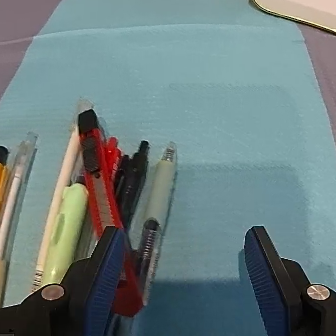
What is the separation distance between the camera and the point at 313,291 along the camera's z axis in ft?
0.24

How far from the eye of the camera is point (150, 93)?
0.694 ft

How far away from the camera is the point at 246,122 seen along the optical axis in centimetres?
19.4

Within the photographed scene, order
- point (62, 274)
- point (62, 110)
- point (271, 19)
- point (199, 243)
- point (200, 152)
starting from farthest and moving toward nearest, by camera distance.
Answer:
point (271, 19), point (62, 110), point (200, 152), point (199, 243), point (62, 274)

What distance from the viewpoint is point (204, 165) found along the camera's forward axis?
0.589 feet

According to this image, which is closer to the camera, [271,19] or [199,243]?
[199,243]

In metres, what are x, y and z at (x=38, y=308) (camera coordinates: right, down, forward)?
(-0.033, 0.036, 0.068)

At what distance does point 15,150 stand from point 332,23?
0.29 metres

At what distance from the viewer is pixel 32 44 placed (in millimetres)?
258

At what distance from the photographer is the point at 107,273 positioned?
96mm

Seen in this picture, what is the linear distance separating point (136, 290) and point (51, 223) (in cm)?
6.3

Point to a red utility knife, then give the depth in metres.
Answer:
(101, 191), 0.158 metres

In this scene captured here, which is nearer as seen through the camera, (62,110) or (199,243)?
(199,243)

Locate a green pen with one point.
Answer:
[67,227]

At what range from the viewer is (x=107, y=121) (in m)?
0.20

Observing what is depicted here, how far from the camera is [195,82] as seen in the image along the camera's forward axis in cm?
21.5

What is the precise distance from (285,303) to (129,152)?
13.6 cm

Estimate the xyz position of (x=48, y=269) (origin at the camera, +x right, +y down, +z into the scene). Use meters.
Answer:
(-0.057, 0.049, 0.134)

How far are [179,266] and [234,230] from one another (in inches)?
1.36
